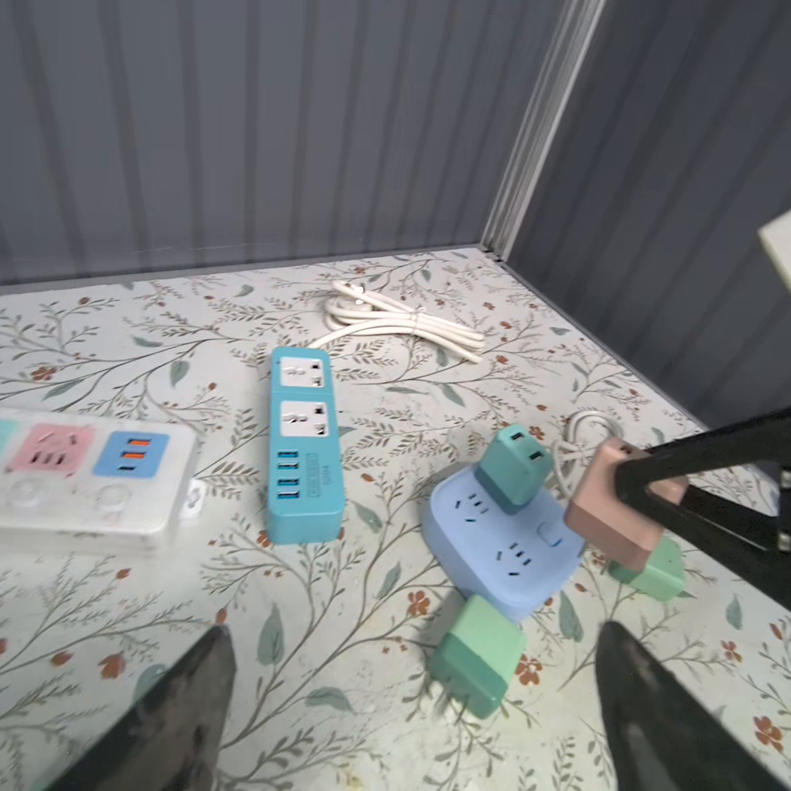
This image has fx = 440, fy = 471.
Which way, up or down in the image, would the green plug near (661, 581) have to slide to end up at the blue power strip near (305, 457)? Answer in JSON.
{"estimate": "up"}
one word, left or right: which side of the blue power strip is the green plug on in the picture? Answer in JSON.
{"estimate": "right"}
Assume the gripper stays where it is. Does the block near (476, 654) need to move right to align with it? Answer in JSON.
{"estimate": false}
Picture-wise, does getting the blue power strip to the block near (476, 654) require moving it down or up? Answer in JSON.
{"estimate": "down"}
